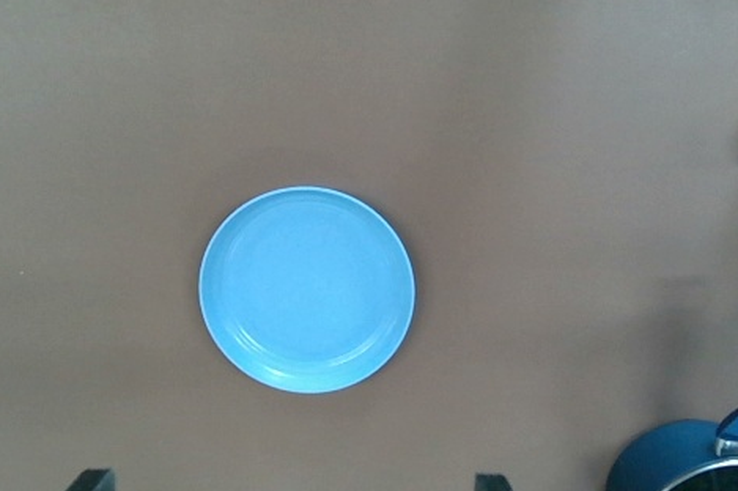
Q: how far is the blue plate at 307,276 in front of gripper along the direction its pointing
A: 0.414m.
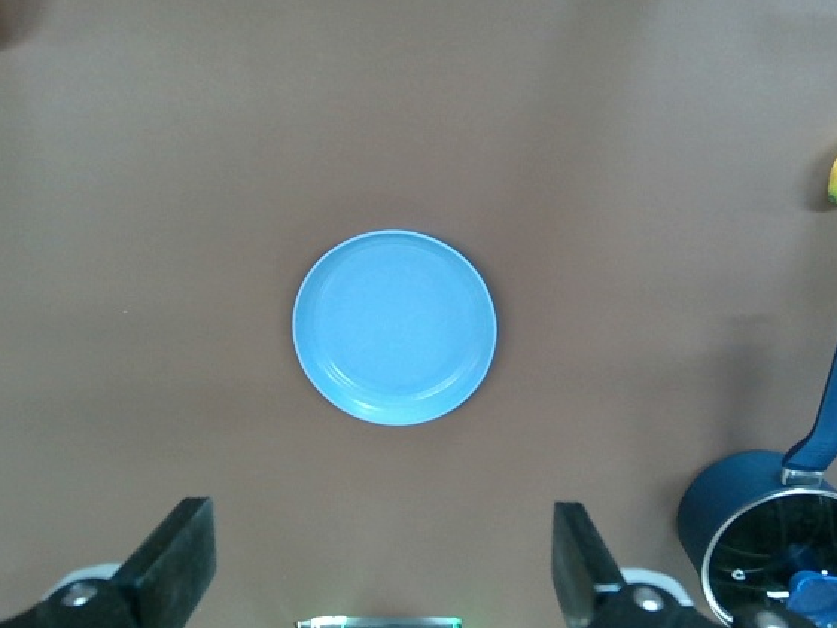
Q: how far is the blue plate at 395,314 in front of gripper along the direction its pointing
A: 0.414m.
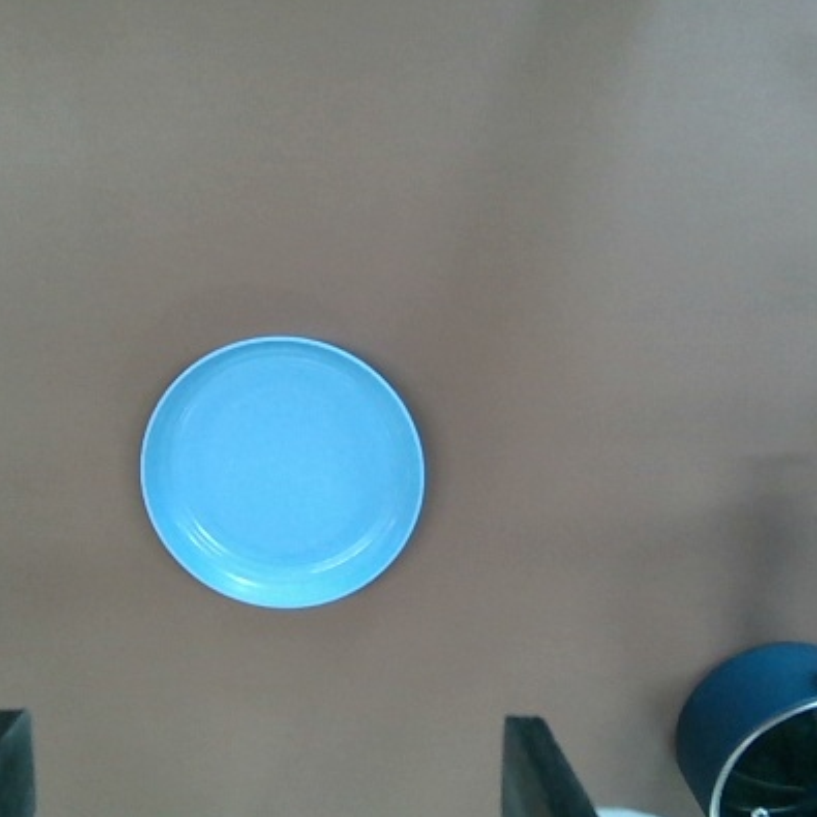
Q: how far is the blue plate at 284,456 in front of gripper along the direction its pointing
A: 0.413m.
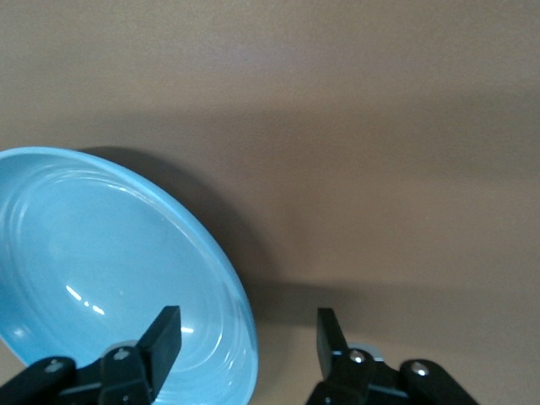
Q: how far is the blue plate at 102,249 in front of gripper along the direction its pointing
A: 0.034m.
